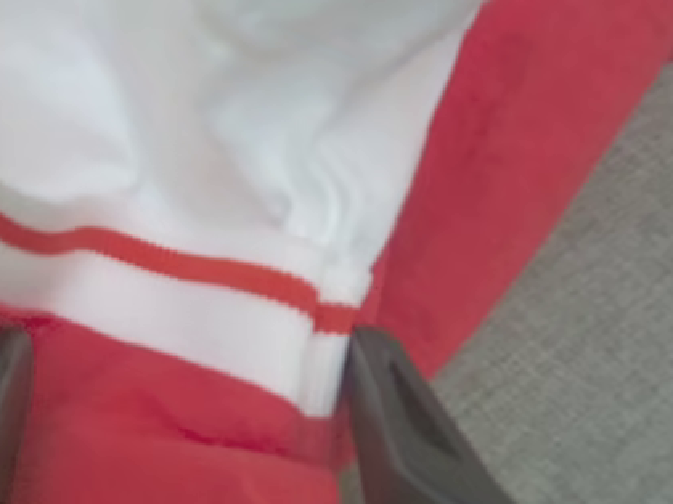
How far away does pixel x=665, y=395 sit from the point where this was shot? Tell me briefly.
About 11.4 cm.
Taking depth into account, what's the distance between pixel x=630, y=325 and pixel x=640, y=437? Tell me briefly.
Somewhere around 1.7 cm.
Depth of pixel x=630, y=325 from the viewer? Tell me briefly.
Somewhere near 11.9 cm.
